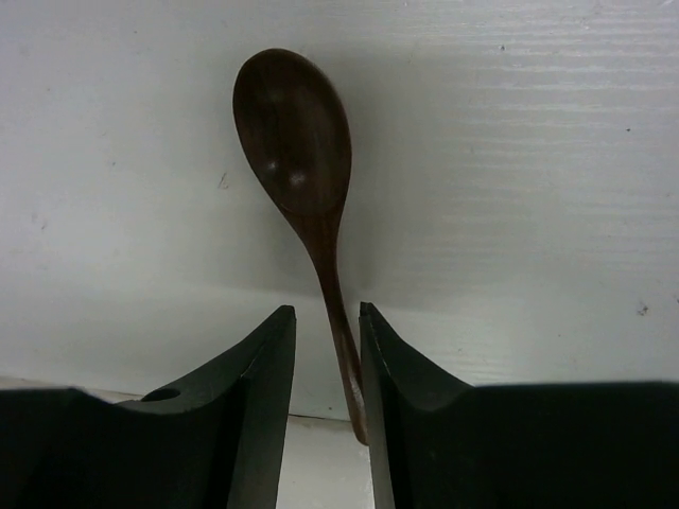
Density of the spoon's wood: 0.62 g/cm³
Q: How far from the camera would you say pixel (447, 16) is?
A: 10.8 cm
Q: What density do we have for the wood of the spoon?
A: The wood's density is given as 0.62 g/cm³.
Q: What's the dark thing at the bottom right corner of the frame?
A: It's one of the gripper's black fingers.
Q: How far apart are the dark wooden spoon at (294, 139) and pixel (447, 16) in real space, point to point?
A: 5.1 cm
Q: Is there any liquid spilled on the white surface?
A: No, none visible.
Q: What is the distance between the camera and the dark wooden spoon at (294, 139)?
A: 11.7 cm
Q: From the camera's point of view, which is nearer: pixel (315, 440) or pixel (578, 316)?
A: pixel (578, 316)
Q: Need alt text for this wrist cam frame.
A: A dark wooden spoon lies on a scuffed white surface, with its handle between two black gripper fingers.
